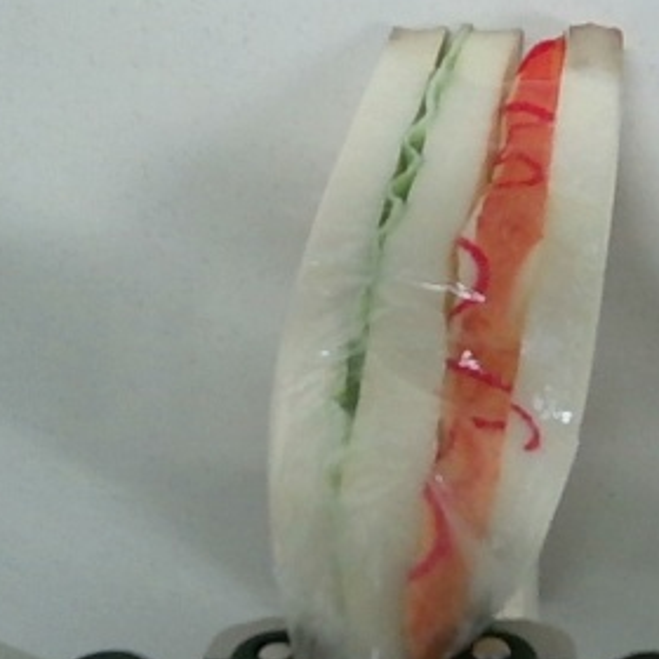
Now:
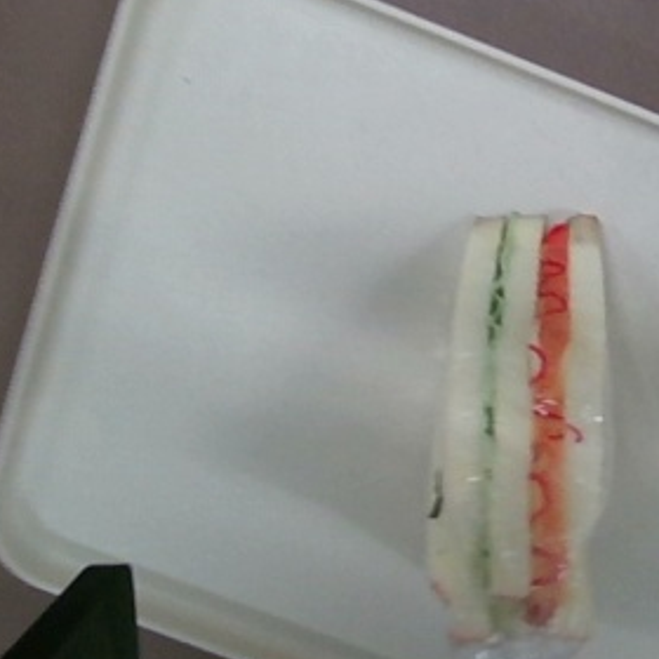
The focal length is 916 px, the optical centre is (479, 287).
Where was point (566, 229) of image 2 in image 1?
[559, 47]
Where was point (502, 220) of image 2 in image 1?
[442, 33]
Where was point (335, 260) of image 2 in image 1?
[164, 106]
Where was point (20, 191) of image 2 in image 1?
out of view
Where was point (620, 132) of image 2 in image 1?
out of view
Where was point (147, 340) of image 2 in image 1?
out of view
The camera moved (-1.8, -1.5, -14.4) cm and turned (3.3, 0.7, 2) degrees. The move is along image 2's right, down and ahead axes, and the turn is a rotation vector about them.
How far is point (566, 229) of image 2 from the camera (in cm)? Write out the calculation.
Match in image 1: (559, 47)
Lens distortion: small
With the camera's turn undone = (559, 47) rotated by (-3.3, -0.7, -2) degrees = (539, 100)
Parallax in y = 100 - 229 = -129 px
Pixels from centre = 100 - 287 = -187 px
Depth = (focal length × move down - pixels from centre × move ahead) / parallax = (916 × (-1.5) - (-187) × (-14.4)) / (-129) = (-1374 - 2692.8) / (-129) = -4066.8 / (-129) = 31.5 cm
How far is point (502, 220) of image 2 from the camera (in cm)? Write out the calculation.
Match in image 1: (442, 33)
Lens distortion: small
With the camera's turn undone = (442, 33) rotated by (-3.3, -0.7, -2) degrees = (424, 90)
Parallax in y = 90 - 220 = -130 px
Pixels from centre = 90 - 287 = -197 px
Depth = (focal length × move down - pixels from centre × move ahead) / parallax = (916 × (-1.5) - (-197) × (-14.4)) / (-130) = (-1374 - 2836.8) / (-130) = -4210.8 / (-130) = 32.4 cm
